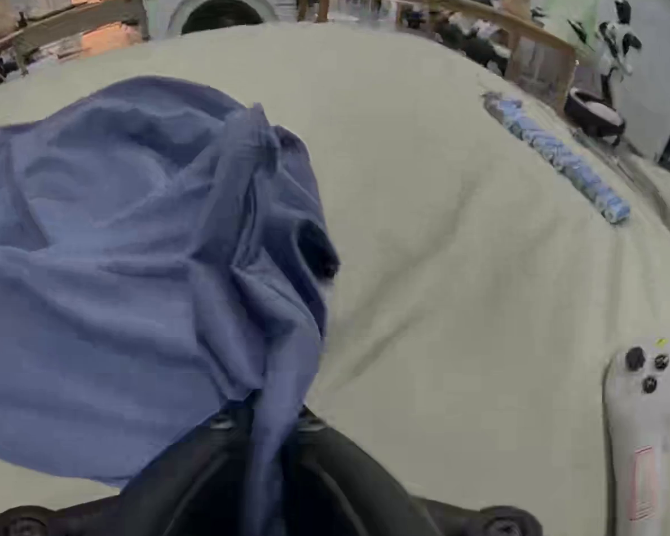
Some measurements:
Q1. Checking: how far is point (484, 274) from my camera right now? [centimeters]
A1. 18.8 centimeters from the camera.

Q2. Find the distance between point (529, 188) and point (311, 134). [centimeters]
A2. 21.3 centimeters or so.

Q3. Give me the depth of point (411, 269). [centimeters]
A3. 18.2 centimeters or so.

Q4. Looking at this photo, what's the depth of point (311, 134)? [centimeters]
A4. The camera is 27.0 centimeters from point (311, 134).

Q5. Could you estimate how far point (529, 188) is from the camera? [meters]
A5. Estimated at 0.273 meters.

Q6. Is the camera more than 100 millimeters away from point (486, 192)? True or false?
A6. True.

